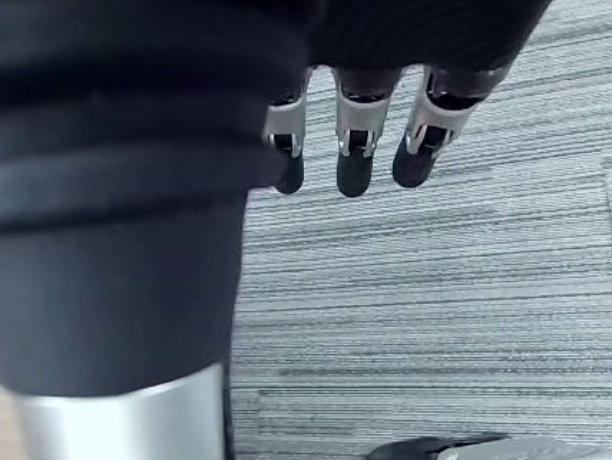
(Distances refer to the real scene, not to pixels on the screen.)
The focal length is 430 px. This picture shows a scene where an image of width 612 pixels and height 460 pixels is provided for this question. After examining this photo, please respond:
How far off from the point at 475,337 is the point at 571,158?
293 mm

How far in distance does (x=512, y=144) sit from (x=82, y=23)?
0.72 meters

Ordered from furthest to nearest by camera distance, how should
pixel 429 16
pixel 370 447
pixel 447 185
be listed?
pixel 447 185 > pixel 370 447 > pixel 429 16

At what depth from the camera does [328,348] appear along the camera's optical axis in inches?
24.61

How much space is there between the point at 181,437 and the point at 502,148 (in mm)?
711

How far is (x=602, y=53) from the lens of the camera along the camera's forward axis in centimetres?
69.9

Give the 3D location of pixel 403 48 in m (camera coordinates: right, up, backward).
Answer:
(0.017, 0.032, -0.083)

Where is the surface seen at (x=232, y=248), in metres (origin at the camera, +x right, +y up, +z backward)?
(-0.012, -0.003, -0.068)

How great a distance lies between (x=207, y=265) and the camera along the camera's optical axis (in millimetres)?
61

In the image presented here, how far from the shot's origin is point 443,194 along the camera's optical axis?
0.68m

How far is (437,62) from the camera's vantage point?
9.1 cm

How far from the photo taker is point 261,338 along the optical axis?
657 millimetres

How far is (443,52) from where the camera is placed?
8.7cm

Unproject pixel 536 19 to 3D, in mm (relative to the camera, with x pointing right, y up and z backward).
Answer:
(41, 37, -84)

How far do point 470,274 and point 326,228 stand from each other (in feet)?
0.75

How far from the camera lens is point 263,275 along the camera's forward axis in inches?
27.55

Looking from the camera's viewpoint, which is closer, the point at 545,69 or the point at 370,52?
the point at 370,52

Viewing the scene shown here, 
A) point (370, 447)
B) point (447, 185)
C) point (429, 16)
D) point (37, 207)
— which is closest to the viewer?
point (37, 207)

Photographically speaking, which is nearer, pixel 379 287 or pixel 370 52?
pixel 370 52

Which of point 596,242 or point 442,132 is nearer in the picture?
point 442,132

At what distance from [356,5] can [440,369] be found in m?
0.58

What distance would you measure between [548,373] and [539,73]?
455mm

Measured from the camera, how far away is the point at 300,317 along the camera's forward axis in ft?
2.15
